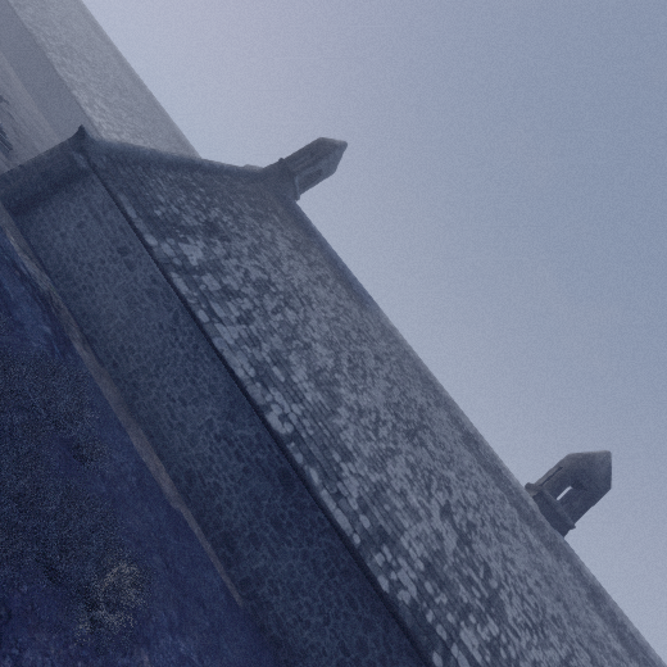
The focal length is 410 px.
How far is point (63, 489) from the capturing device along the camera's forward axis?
6157 mm

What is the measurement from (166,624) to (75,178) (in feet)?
41.7

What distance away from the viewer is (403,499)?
40.7 feet

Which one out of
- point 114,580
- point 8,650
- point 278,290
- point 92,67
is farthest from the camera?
point 92,67

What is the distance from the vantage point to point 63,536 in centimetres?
586

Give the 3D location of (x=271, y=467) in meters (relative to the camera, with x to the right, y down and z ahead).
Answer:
(-1.65, 3.53, 11.03)

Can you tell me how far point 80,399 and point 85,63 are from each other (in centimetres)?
4299

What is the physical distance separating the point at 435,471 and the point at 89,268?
42.3 ft

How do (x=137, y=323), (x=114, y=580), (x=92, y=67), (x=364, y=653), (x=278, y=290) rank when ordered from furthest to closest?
(x=92, y=67) > (x=278, y=290) > (x=137, y=323) > (x=364, y=653) > (x=114, y=580)

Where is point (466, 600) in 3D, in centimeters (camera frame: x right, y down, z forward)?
(367, 737, 1153)

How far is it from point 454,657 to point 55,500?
982cm

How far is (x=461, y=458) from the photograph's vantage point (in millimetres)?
15804

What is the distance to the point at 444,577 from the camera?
37.9 feet

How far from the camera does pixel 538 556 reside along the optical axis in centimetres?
1516

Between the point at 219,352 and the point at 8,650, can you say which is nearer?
the point at 8,650

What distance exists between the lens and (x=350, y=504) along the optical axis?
1114cm

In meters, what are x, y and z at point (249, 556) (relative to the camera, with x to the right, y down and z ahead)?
(-2.11, 5.56, 10.53)

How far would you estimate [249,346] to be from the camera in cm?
1240

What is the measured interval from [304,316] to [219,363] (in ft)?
13.7

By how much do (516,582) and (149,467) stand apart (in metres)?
11.9

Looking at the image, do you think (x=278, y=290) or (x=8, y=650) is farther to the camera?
(x=278, y=290)

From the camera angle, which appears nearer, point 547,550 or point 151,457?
point 151,457

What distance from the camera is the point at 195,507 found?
10808mm
